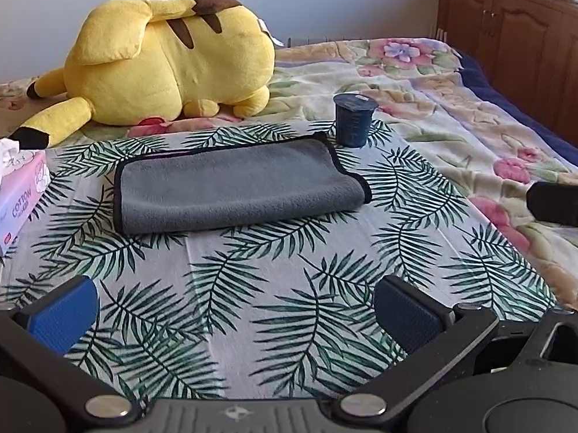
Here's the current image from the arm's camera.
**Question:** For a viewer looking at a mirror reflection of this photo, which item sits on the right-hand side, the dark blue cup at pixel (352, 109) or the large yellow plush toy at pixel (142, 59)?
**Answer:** the large yellow plush toy

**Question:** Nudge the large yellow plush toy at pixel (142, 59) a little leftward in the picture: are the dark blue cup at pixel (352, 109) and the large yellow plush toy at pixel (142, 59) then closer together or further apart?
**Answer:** further apart

